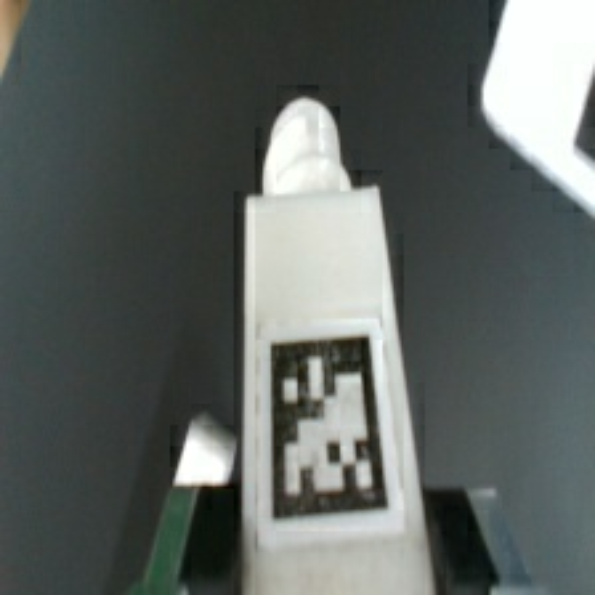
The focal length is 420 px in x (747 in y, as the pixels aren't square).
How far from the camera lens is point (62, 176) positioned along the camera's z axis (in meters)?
0.244

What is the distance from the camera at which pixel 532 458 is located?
0.235 metres

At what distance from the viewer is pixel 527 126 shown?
0.245m

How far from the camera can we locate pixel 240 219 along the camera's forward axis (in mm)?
243

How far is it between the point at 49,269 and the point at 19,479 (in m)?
0.068

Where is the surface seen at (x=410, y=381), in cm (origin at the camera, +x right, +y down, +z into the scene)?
(6.1, 2.8, 23.6)

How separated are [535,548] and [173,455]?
20.4 centimetres

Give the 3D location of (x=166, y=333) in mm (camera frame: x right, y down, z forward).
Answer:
(-78, 13, 240)

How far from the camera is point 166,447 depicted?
23.7cm

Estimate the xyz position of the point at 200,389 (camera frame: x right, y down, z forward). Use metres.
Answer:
(-0.058, 0.031, 0.238)

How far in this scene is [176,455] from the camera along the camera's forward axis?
238 millimetres

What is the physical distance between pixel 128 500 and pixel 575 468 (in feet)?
0.821

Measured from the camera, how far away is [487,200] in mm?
243

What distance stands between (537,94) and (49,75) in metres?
0.286

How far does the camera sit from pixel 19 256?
24.2 centimetres

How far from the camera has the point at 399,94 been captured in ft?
0.804

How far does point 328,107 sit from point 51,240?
0.165 metres

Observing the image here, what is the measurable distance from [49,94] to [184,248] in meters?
0.095
